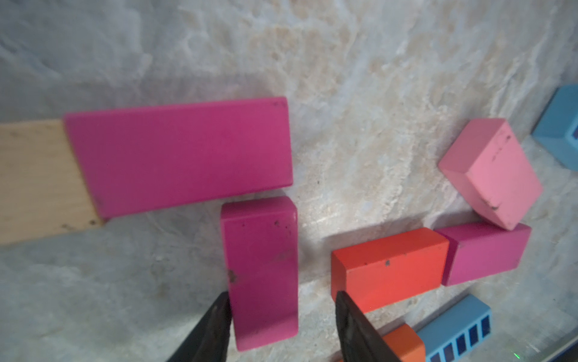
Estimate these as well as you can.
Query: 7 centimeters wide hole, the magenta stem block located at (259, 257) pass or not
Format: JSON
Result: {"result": true}
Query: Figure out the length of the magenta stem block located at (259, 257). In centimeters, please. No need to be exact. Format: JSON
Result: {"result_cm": 6}
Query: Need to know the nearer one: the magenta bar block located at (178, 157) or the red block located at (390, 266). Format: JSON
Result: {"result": "magenta bar block"}
